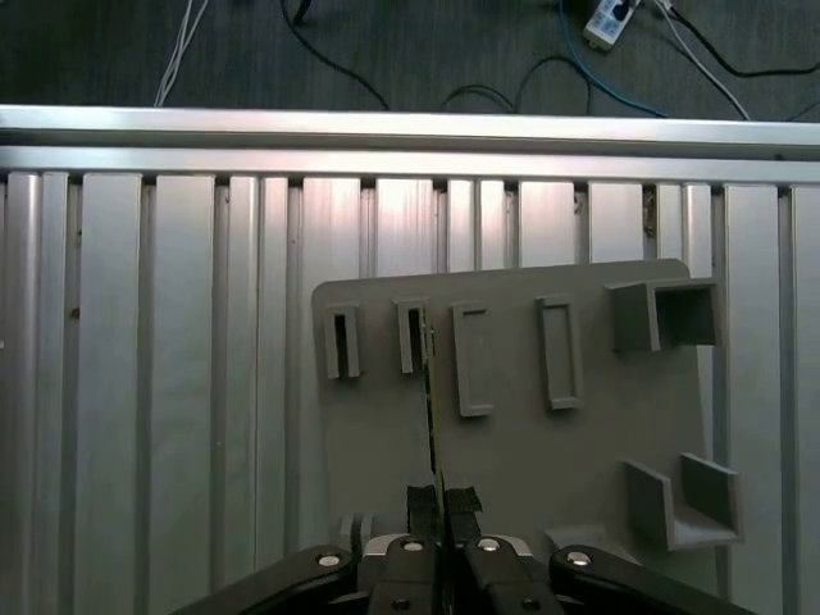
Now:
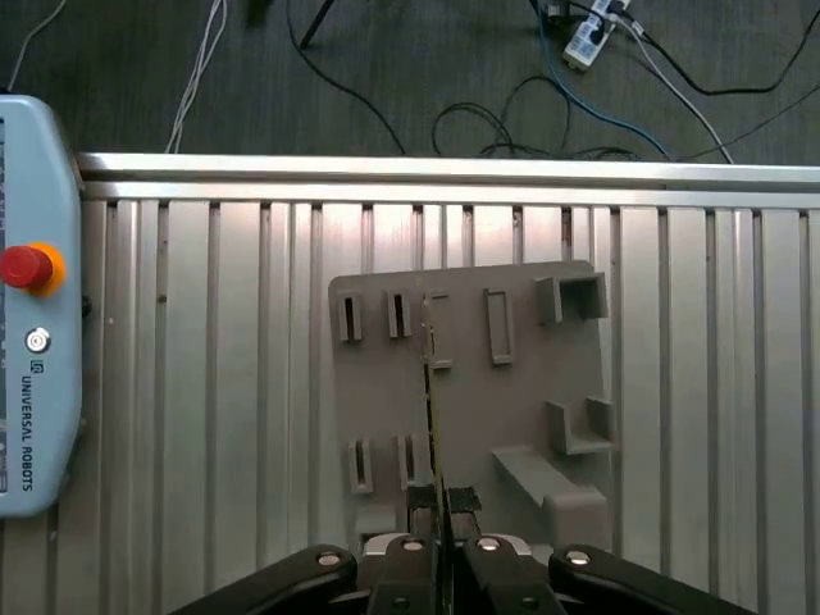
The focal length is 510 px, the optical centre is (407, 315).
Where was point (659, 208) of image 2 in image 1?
[778, 185]
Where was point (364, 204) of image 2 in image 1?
[363, 179]
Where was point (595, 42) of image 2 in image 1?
[618, 18]
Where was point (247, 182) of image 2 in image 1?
[199, 148]
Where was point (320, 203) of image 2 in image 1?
[301, 177]
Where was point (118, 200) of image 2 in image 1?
[10, 172]
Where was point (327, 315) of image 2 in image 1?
[310, 338]
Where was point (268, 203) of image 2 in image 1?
[226, 177]
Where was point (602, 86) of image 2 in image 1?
[627, 67]
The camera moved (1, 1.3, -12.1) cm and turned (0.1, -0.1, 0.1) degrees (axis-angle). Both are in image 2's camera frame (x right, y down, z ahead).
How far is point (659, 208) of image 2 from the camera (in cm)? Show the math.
Match in image 1: (778, 185)
Lens distortion: small
Without the rotation = (778, 185) rotated by (-0.1, 0.1, -0.1) degrees = (779, 185)
Shift in x = 779 - 659 = 120 px
Pixels from centre = 779 - 407 = 372 px
Depth = (focal length × move right - pixels from centre × move ahead) / shift = (510 × 1 - 372 × (-12.1)) / 120 = (510 - (-4501.2)) / 120 = 5011.2 / 120 = 41.8 cm
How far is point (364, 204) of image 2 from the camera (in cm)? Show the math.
Match in image 1: (363, 179)
Lens distortion: small
Without the rotation = (363, 179) rotated by (-0.1, 0.1, -0.1) degrees = (364, 180)
Shift in y = 180 - 204 = -24 px
Pixels from centre = 180 - 315 = -135 px
Depth = (focal length × move down - pixels from centre × move ahead) / shift = (510 × 1.3 - (-135) × (-12.1)) / (-24) = (663 - 1633.5) / (-24) = -970.5 / (-24) = 40.4 cm
